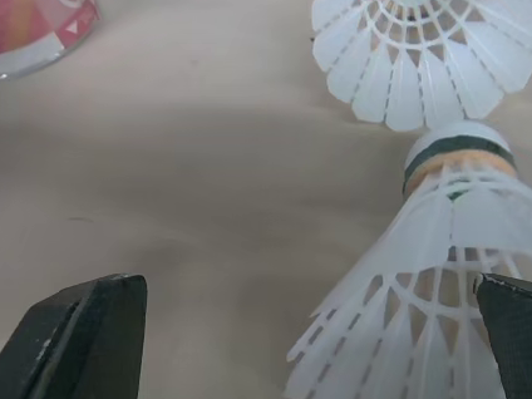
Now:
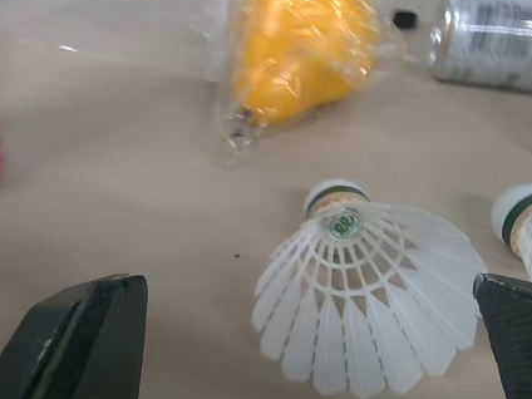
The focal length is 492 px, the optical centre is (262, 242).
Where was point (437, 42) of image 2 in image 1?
out of view
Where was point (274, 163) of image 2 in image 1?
out of view
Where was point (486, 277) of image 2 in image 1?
on the gripper
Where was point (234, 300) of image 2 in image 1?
[306, 70]
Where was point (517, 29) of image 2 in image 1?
out of view
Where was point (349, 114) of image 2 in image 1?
out of view
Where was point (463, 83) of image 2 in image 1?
out of view
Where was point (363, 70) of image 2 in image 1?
out of view
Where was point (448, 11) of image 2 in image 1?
out of view
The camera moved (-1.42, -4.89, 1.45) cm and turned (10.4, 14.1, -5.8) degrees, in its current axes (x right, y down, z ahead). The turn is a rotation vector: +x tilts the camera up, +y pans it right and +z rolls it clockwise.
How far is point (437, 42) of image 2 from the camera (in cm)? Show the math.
In image 1: out of view, so can't triangulate
Depth ~ 29.8 cm
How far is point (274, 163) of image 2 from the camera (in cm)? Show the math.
In image 1: out of view, so can't triangulate
Depth ~ 23.2 cm
